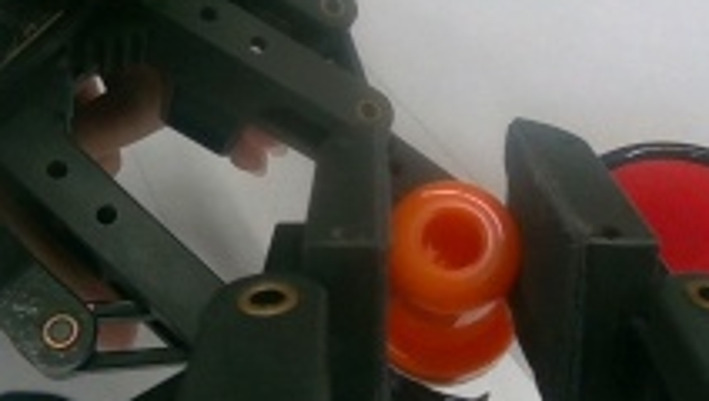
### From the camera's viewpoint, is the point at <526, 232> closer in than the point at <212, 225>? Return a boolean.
true

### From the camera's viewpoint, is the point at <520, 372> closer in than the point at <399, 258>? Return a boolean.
false

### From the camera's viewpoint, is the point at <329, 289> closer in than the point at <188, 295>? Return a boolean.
true

